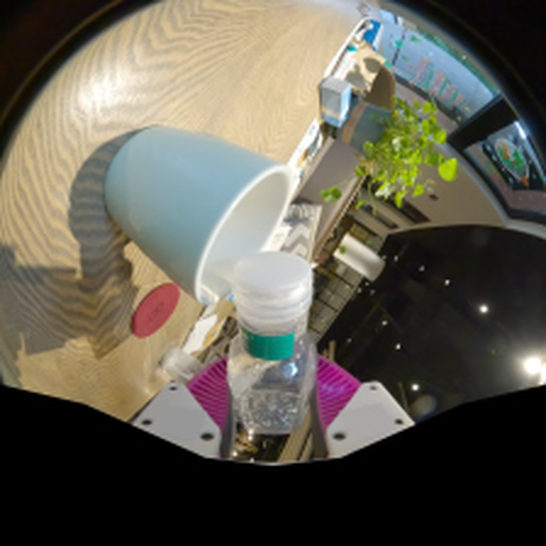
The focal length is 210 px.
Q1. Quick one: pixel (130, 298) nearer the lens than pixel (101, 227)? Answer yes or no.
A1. No

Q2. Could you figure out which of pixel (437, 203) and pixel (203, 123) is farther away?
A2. pixel (437, 203)

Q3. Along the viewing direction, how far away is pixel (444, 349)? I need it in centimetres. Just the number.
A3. 207.6

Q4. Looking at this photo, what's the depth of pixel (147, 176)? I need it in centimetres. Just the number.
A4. 8.1

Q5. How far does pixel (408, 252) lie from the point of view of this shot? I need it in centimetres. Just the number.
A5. 419.7

